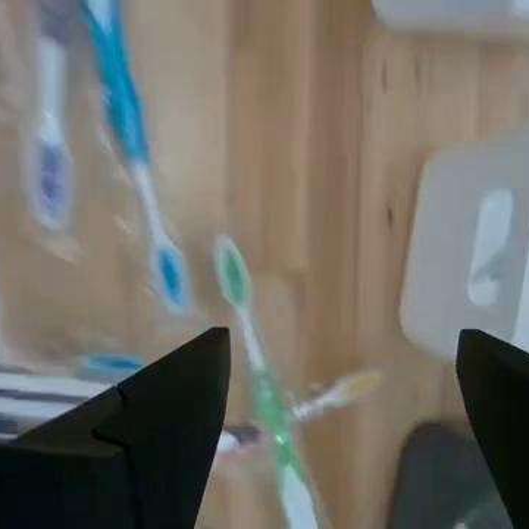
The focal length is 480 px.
If this photo were rotated 90 degrees clockwise, would the green-handled toothbrush located at x=232, y=272 be below or above the blue toothbrush located at x=138, y=152? Below.
As the wrist camera sees it, which direction, left or right, takes the gripper away from contact with the blue toothbrush located at x=138, y=152? Right.
